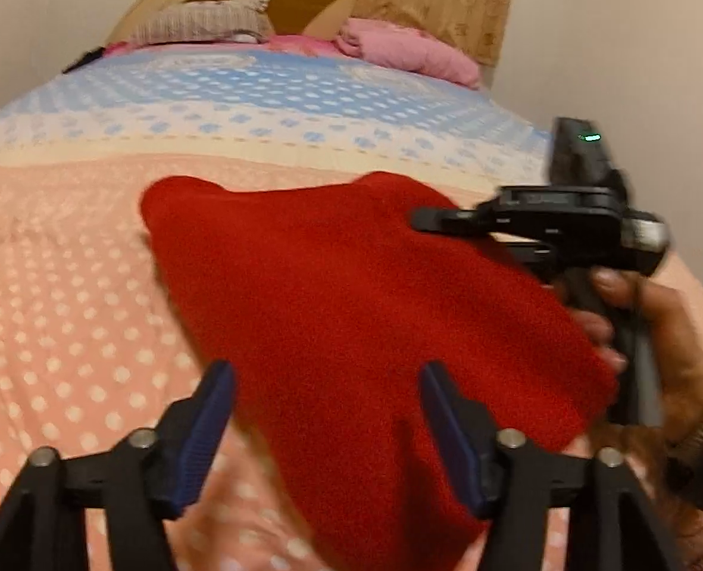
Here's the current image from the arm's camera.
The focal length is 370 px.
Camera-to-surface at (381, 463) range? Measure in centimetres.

12.4 cm

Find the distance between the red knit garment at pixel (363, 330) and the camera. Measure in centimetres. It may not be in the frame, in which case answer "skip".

16.4 cm

